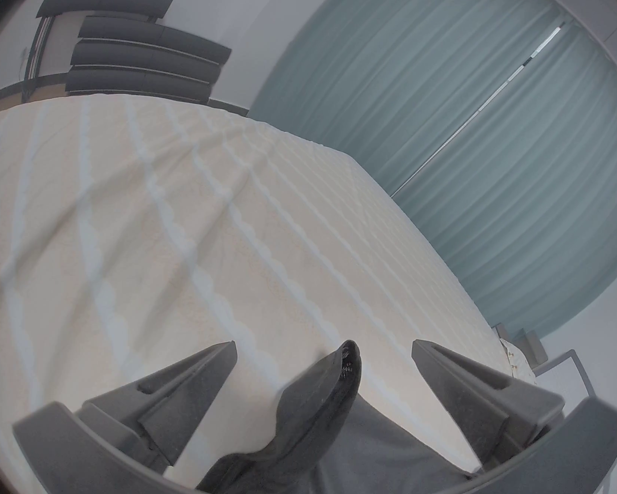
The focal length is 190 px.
The distance between the camera and the surface at (186, 315) comes out to 4.9 in.
In the comparison between the surface at (474, 325) and the surface at (428, 315), the closer to the camera is the surface at (428, 315).
The 3D distance between the surface at (428, 315) and the surface at (474, 325) comes to 18.3 in.
The distance separating the surface at (367, 335) and the surface at (457, 386) is roughly 7.2 in.
Along the camera's viewing axis, the surface at (387, 386) is 7.2 in out.
